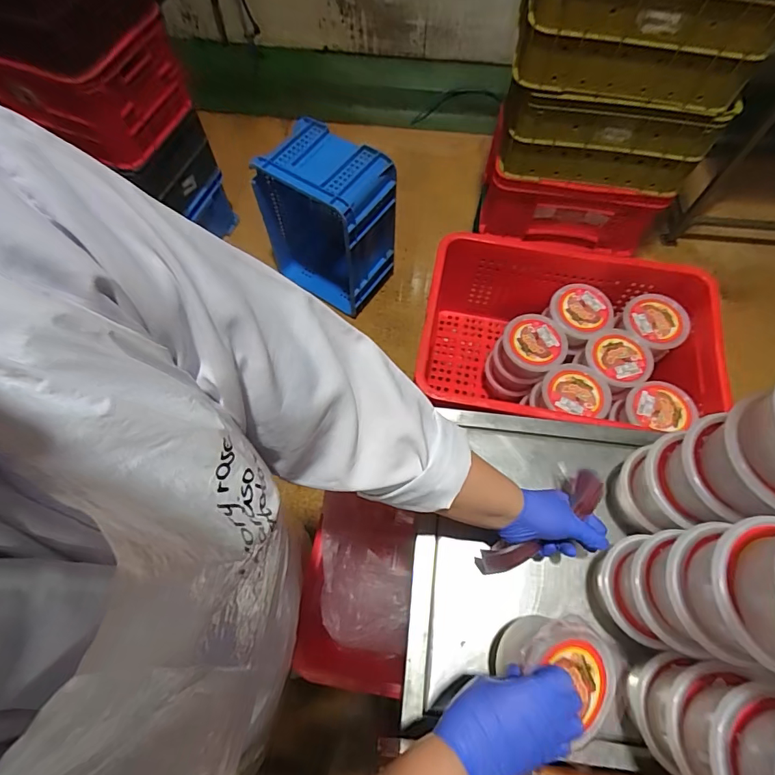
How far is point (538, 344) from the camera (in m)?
0.843
